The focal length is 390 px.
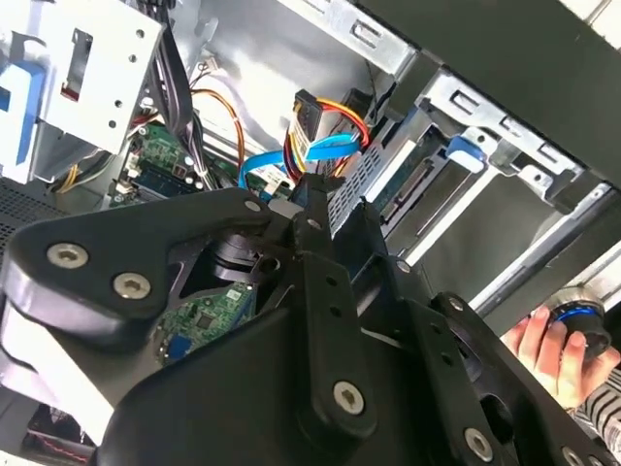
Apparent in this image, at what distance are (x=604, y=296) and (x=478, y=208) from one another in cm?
27.5

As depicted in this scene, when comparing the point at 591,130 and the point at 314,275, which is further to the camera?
the point at 591,130

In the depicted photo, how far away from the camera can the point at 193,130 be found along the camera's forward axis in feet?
0.801

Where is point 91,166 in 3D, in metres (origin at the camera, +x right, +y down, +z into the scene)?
(-0.186, -0.055, 0.327)

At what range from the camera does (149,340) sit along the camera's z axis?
0.069 metres

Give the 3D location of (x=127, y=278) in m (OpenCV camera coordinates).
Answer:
(-0.032, 0.008, 0.069)

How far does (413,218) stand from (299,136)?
72mm

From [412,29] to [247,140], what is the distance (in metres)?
0.222

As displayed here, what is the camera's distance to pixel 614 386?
641mm

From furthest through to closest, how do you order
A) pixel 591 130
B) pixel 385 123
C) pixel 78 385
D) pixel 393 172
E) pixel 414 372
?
pixel 385 123, pixel 393 172, pixel 591 130, pixel 414 372, pixel 78 385

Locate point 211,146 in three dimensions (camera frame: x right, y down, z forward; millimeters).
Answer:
(-84, -73, 331)

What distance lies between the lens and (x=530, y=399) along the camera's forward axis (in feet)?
0.290

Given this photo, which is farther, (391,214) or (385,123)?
(385,123)

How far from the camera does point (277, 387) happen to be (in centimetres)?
6.6

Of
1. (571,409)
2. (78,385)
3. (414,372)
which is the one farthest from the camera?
(571,409)

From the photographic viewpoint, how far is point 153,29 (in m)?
0.145

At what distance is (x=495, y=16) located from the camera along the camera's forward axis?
13.0cm

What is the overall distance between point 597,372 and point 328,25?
477 mm

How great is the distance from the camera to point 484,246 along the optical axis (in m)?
0.251

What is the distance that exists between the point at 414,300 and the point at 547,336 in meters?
0.376

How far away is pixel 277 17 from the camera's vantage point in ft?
0.930

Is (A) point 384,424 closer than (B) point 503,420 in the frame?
Yes

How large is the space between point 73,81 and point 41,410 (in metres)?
0.294
